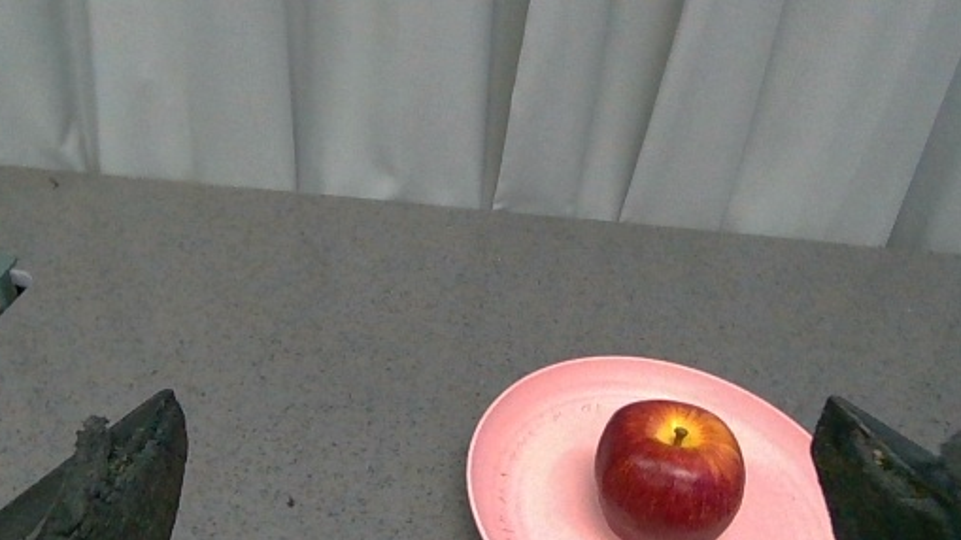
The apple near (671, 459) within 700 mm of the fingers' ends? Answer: Yes
